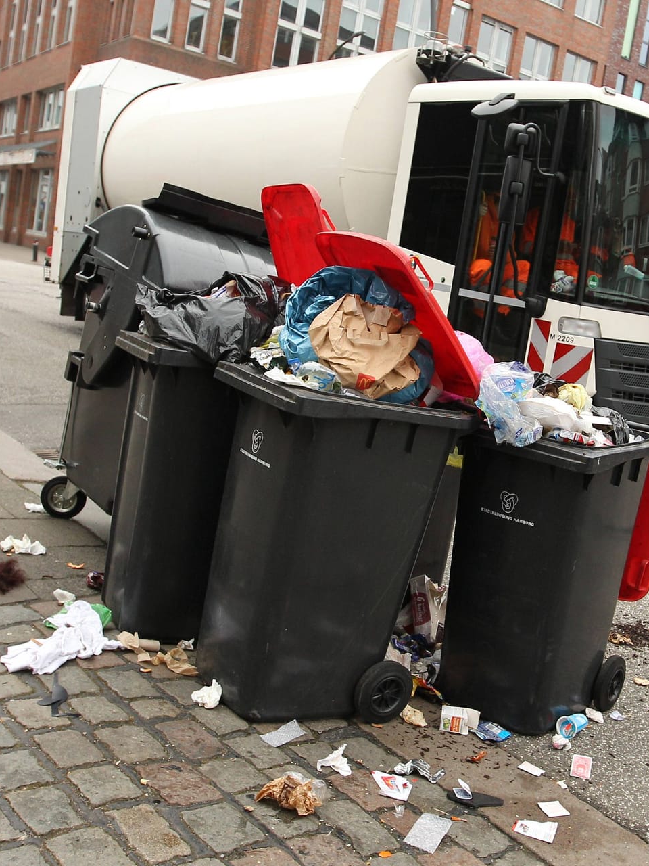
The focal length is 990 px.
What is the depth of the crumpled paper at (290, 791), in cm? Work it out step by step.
Opposite edges: (265, 784), (322, 803)
True size ≈ 17.7 cm
Apparent size = √((322 − 265)² + (803 − 784)²) = 60 px
Distance from the camera = focal length × true size / apparent size = 990 × 17.7 / 60 = 292.1 cm
